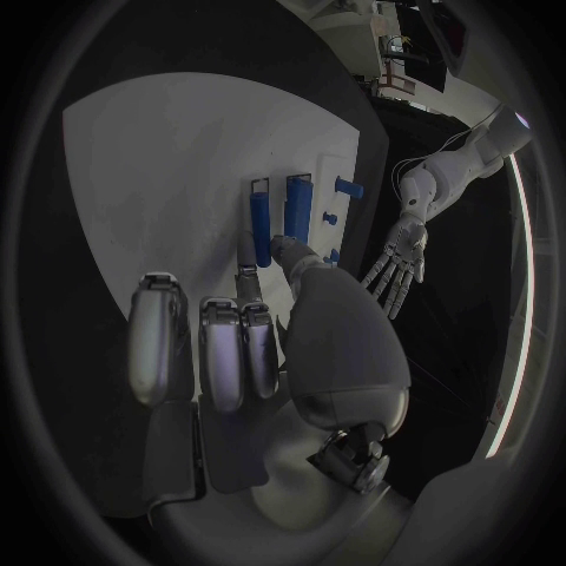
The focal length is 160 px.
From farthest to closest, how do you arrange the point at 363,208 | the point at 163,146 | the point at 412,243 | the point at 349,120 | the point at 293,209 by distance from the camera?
the point at 363,208 → the point at 412,243 → the point at 349,120 → the point at 293,209 → the point at 163,146

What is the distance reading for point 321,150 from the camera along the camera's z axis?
6.89 inches

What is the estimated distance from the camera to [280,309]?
0.239 metres

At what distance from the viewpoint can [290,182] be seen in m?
0.132

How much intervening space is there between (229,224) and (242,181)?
0.031 m

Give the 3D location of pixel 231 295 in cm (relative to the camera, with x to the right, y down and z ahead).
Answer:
(-4.9, 1.1, 15.8)

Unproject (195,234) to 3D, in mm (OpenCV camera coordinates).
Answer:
(-63, -29, 107)

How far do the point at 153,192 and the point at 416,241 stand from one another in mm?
420

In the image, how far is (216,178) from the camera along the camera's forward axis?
4.04 inches

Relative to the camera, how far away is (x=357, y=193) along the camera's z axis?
0.662 feet

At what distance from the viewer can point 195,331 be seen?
0.136m

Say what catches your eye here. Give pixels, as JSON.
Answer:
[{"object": "slim blue rod", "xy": [261, 223]}]

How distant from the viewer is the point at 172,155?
7.4cm

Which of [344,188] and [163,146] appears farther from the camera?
[344,188]

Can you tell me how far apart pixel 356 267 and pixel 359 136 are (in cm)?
46.7

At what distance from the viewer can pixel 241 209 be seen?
0.129 metres

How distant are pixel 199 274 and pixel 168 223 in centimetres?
4.4

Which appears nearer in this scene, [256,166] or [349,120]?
[256,166]
